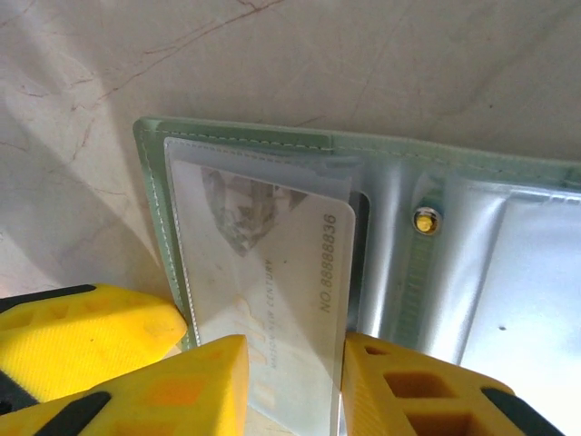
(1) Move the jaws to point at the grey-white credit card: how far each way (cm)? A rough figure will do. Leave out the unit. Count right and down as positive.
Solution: [-1, -2]
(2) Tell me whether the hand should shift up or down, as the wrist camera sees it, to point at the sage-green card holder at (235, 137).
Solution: up
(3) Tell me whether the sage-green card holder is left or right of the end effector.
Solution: left
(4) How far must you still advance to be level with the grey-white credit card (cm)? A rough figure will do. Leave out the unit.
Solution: 1
